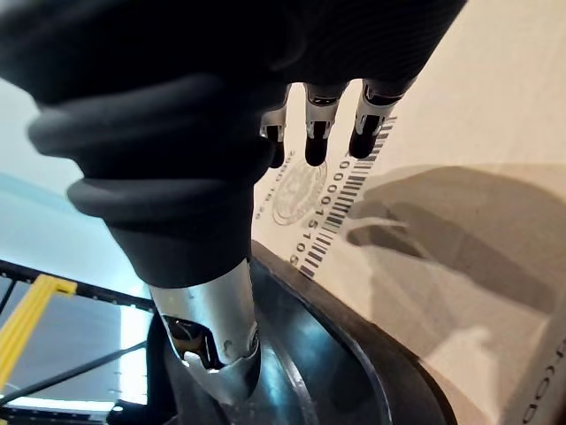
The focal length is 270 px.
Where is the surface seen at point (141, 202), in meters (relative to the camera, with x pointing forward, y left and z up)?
(0.046, 0.024, 0.003)

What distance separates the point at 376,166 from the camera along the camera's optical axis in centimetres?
15.9

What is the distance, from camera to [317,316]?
0.372ft

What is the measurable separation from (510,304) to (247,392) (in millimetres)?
84

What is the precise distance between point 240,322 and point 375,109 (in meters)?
0.102

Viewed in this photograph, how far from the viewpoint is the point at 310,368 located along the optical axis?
0.406 ft

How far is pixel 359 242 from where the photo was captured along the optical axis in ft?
0.474

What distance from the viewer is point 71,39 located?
0.115 ft

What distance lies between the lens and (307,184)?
0.209 metres

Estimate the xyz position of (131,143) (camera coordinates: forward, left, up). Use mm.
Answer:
(43, 24, 13)

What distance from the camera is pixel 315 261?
0.545ft

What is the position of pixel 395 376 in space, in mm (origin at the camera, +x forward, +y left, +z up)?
(80, -35, -47)

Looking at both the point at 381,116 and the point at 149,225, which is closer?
the point at 149,225

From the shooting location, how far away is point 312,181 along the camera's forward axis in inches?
8.05

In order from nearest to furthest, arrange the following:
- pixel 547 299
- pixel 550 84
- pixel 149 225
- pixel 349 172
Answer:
pixel 149 225 < pixel 547 299 < pixel 550 84 < pixel 349 172

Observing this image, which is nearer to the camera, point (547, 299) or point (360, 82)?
point (547, 299)

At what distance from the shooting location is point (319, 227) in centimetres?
17.7

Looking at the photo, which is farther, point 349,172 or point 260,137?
point 349,172

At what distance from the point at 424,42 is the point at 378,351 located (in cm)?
8.8

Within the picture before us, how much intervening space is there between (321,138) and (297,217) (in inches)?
2.64

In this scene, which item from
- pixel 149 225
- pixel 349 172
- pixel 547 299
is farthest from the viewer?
pixel 349 172

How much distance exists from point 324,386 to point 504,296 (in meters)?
0.078
